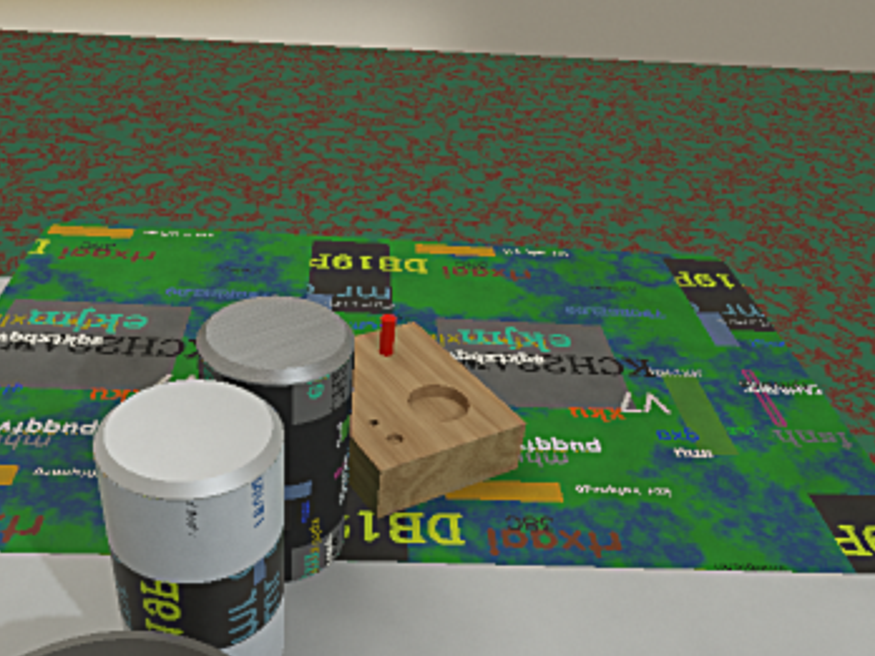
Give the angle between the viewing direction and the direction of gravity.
59 degrees
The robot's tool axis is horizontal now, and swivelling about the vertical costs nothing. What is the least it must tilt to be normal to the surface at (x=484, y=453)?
0 degrees
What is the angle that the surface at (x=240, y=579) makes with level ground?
90 degrees
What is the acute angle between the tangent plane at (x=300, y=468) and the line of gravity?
0 degrees
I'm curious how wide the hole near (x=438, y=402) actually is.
34 mm
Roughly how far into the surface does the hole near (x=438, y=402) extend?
8 mm
